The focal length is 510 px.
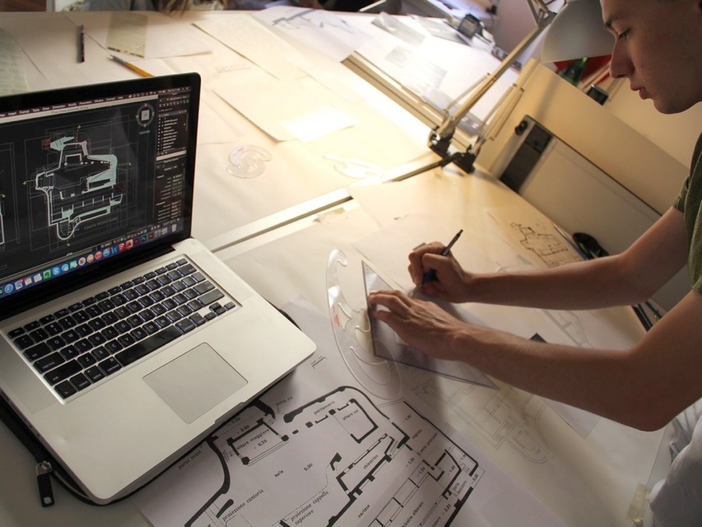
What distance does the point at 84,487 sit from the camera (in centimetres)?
49

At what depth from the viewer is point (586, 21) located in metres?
1.03

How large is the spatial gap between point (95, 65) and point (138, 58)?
0.40 ft

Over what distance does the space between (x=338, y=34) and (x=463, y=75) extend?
449 millimetres

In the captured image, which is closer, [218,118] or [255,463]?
[255,463]

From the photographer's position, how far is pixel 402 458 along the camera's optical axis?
688mm

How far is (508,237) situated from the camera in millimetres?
1250

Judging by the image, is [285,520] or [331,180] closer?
[285,520]

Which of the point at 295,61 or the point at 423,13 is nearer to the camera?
the point at 295,61

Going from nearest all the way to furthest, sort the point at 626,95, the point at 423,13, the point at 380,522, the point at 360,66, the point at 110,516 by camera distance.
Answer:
1. the point at 110,516
2. the point at 380,522
3. the point at 626,95
4. the point at 360,66
5. the point at 423,13

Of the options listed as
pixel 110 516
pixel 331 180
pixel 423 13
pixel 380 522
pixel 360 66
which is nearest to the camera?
pixel 110 516

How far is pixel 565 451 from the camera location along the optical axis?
801 mm

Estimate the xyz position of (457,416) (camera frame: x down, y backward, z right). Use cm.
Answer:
(23, -78, 16)

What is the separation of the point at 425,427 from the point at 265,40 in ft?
4.29

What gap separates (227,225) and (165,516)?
0.53 metres

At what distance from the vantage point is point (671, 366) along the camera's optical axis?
0.66 metres

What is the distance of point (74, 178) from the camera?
0.57 m

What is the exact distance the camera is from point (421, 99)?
1.57 meters

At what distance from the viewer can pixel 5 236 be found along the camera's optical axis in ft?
1.76

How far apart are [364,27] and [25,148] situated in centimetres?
157

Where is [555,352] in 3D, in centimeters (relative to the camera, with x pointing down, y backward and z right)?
(13, -77, 30)

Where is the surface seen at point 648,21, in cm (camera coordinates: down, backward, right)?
(-31, -68, 39)

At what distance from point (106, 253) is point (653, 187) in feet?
3.89
